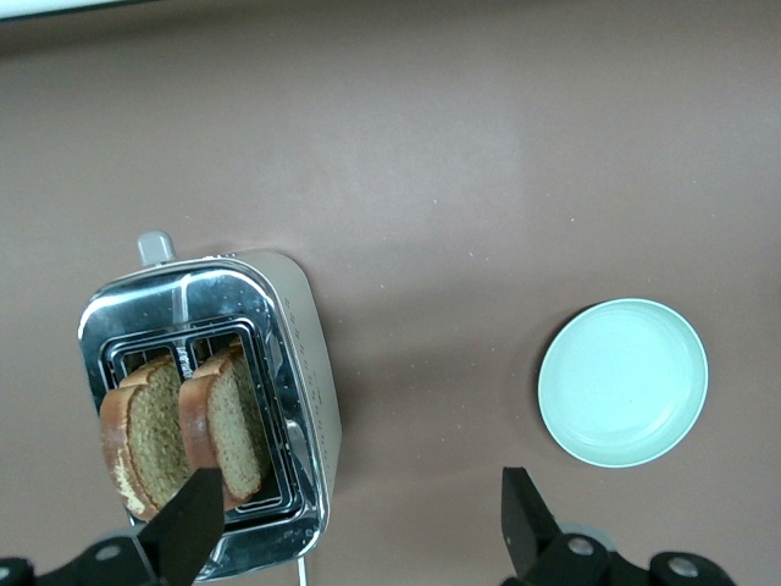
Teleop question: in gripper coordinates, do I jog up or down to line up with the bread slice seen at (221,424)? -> Down
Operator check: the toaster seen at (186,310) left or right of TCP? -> Left
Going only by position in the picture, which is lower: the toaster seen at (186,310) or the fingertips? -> The fingertips
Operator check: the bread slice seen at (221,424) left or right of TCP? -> Left
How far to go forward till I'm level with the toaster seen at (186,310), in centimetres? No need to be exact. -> Around 18 cm
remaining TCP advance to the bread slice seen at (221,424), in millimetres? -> Around 160 mm
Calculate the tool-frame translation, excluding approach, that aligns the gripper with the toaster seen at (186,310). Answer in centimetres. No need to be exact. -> Left 14 cm / up 4 cm
